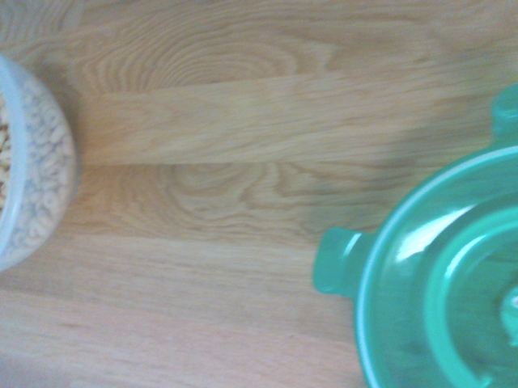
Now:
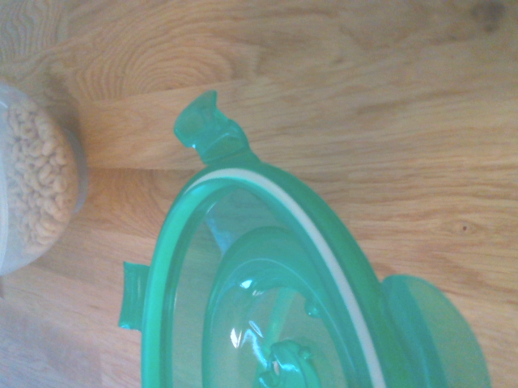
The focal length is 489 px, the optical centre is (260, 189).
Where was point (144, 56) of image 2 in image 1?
[184, 50]
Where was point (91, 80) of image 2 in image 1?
[104, 72]
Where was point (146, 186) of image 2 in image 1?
[165, 182]
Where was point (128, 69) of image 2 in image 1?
[159, 63]
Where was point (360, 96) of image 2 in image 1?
[443, 91]
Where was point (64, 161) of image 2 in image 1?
[70, 151]
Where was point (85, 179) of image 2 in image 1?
[78, 176]
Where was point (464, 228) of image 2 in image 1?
out of view
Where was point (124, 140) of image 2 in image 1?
[142, 134]
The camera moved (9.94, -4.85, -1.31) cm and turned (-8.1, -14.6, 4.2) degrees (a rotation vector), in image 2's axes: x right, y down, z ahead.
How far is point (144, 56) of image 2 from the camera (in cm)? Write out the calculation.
In image 1: (184, 50)
Lens distortion: small
Corrected for the turn = (184, 50) rotated by (8.1, 14.6, -4.2) degrees = (296, -25)
Parallax in x = 296 - 144 = 152 px
Pixels from centre = 296 - 260 = 36 px
Depth = (focal length * move right - pixels from centre * move ahead) / parallax = (489 * 9.94 - 36 * (-1.31)) / 152 = (4860.66 - (-47.16)) / 152 = 4907.82 / 152 = 32.3 cm
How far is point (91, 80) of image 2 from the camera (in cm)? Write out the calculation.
In image 1: (104, 72)
Lens distortion: small
Corrected for the turn = (104, 72) rotated by (8.1, 14.6, -4.2) degrees = (219, 11)
Parallax in x = 219 - 91 = 128 px
Pixels from centre = 219 - 260 = -41 px
Depth = (focal length * move right - pixels from centre * move ahead) / parallax = (489 * 9.94 - (-41) * (-1.31)) / 128 = (4860.66 - 53.71) / 128 = 4806.95 / 128 = 37.6 cm
